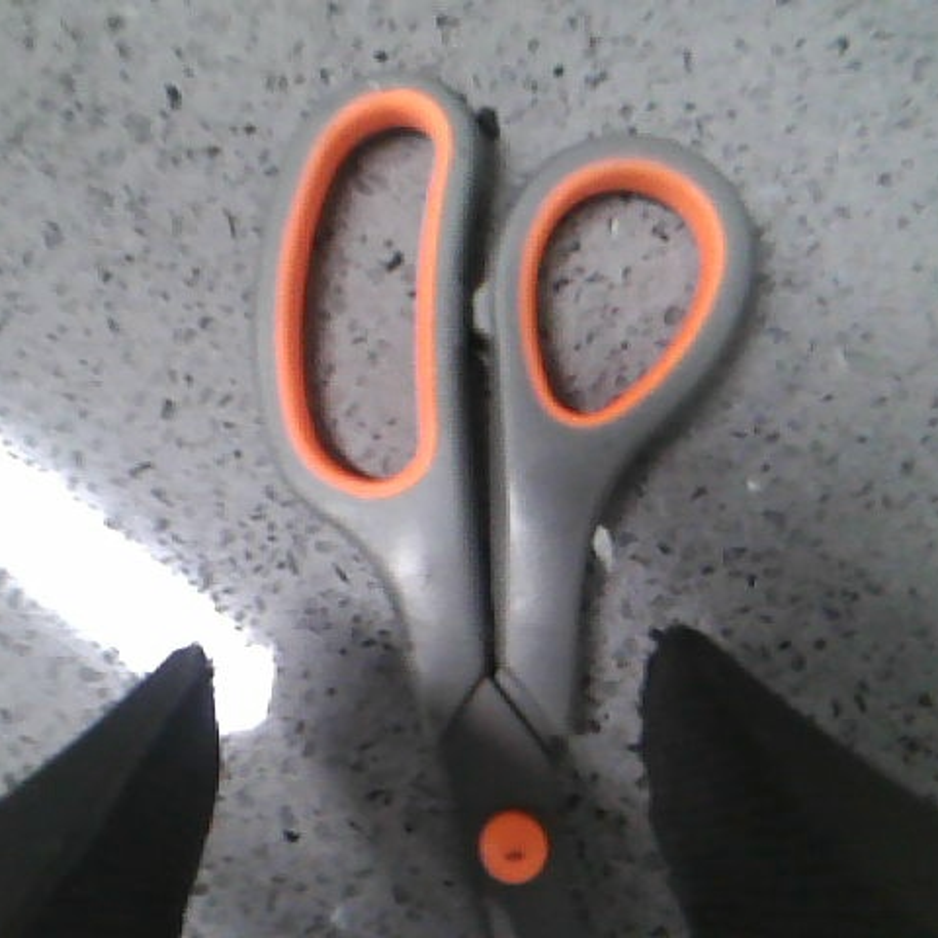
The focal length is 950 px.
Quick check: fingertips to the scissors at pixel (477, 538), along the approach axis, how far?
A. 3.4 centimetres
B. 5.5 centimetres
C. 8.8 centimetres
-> A
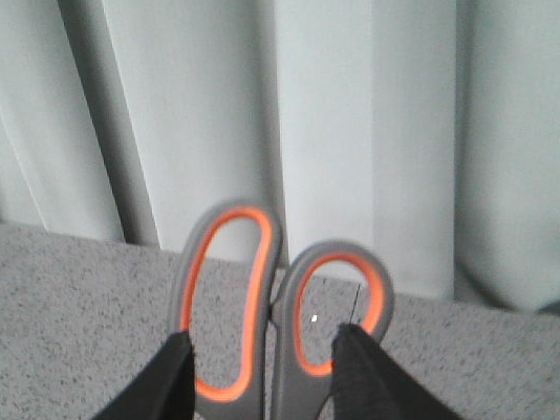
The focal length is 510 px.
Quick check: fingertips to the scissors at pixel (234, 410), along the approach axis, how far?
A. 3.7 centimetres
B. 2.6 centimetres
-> A
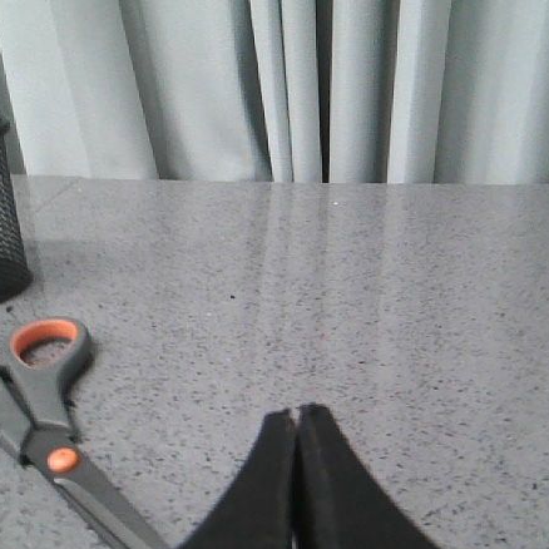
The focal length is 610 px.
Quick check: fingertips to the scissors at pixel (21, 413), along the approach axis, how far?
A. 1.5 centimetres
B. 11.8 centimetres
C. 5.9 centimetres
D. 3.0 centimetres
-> B
